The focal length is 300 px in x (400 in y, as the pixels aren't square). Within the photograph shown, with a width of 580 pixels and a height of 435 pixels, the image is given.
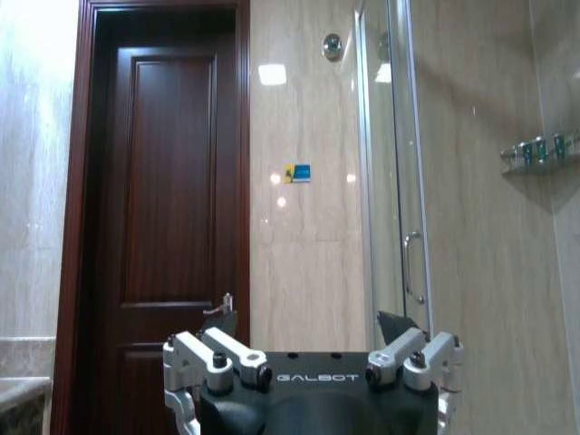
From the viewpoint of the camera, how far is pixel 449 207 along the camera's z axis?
1.29 metres

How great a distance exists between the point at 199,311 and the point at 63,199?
0.70 m

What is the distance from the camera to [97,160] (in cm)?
135.2

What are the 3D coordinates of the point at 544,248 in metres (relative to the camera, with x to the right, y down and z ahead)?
(1.076, 0.088, 1.252)

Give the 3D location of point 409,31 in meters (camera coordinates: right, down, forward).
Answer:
(0.347, -0.427, 0.877)

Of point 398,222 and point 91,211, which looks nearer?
point 398,222

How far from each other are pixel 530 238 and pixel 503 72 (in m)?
0.59

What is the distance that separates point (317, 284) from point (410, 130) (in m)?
0.60

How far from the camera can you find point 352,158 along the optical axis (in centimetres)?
131.5

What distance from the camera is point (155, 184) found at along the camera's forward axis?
1.39 meters

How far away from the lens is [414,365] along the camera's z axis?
13.1 cm

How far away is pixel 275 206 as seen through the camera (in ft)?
4.21

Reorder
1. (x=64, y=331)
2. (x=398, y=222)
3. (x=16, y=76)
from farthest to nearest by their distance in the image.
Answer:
(x=16, y=76)
(x=64, y=331)
(x=398, y=222)

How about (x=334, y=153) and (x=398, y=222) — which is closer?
(x=398, y=222)

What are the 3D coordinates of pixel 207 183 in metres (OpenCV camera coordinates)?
(-0.406, -0.135, 1.388)

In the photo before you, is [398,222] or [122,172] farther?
[122,172]

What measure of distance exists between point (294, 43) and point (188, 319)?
1.07m

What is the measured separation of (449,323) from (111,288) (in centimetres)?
147.0

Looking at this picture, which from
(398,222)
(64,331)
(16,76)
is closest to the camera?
(398,222)

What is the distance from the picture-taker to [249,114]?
4.376 ft

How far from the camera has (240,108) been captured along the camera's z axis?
1327 mm

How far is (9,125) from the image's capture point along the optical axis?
52.30 inches

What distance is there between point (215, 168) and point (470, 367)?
4.120ft
